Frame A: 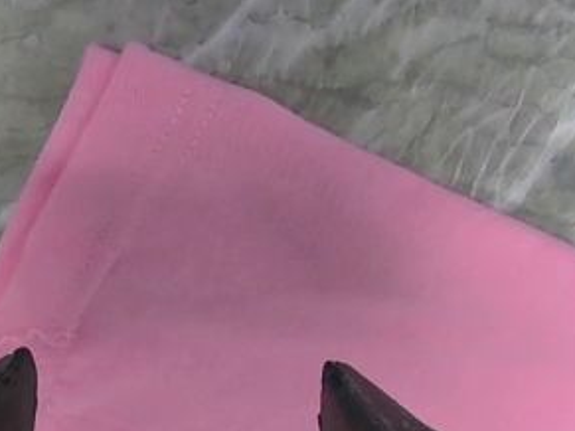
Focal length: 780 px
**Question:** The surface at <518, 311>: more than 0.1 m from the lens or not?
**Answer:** Yes

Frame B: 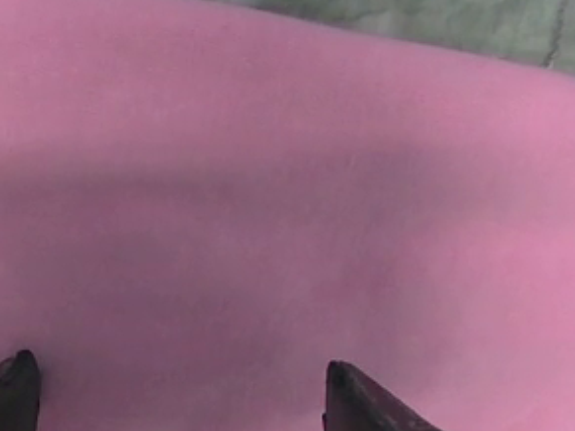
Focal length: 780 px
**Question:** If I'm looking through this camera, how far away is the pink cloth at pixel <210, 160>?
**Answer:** 0.144 m

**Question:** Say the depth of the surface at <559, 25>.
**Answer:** 0.161 m

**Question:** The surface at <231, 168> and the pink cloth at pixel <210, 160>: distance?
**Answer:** 0.005 m

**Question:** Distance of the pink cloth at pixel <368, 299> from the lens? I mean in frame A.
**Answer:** 0.210 m

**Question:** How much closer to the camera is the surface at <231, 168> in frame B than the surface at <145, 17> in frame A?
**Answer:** 0.028 m

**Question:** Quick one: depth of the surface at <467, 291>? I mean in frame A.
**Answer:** 0.218 m

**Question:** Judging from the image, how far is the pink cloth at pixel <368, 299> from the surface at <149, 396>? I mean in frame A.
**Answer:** 0.064 m

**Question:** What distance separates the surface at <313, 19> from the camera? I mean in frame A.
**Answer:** 0.184 m

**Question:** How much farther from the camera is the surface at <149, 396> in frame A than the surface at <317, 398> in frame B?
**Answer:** 0.032 m

